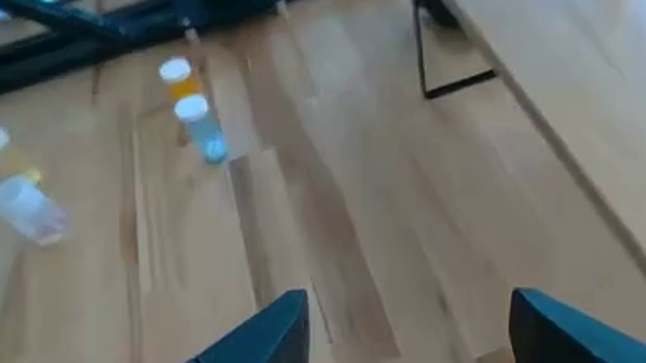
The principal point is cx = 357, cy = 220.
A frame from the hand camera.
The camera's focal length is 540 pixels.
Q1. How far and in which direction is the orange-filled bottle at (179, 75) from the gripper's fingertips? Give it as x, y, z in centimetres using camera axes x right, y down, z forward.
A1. (-17.9, -14.7, 36.8)

